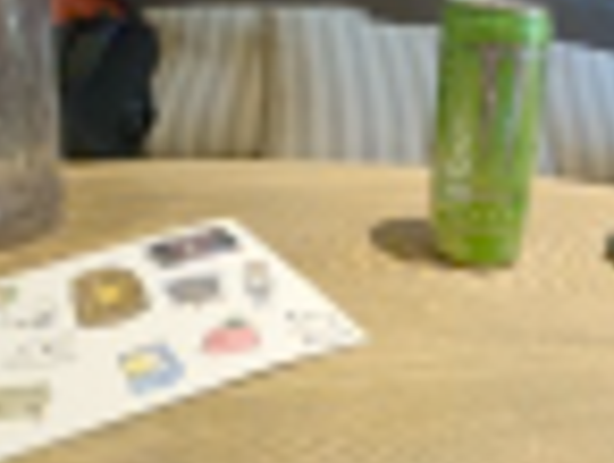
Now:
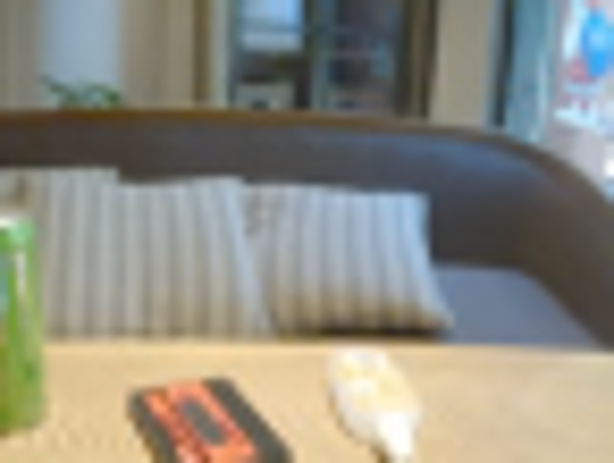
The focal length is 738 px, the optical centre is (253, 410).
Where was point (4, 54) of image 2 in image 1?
out of view
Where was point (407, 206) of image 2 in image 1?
out of view
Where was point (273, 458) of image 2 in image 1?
out of view
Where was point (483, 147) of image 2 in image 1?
out of view
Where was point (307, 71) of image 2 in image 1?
out of view
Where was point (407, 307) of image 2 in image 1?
out of view
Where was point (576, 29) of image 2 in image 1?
out of view
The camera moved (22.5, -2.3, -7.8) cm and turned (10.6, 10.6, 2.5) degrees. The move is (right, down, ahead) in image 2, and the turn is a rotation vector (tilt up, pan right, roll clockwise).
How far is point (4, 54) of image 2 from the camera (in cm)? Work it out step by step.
Same point in image 1: out of view, so can't triangulate
Depth by eye: about 255.8 cm
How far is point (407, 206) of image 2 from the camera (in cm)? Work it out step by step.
Same point in image 1: out of view, so can't triangulate
Depth by eye: about 142.9 cm
